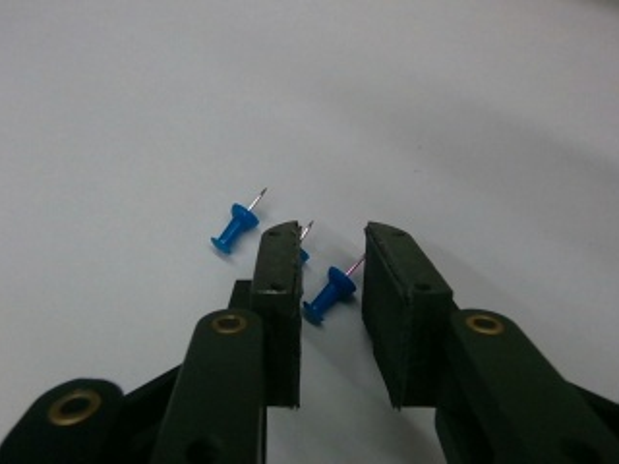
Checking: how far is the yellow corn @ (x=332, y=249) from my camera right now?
This photo doesn't show any yellow corn.

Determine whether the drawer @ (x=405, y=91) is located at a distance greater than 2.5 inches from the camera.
This photo doesn't show any drawer.

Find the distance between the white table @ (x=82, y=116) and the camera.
The white table @ (x=82, y=116) sits about 5.8 inches away.

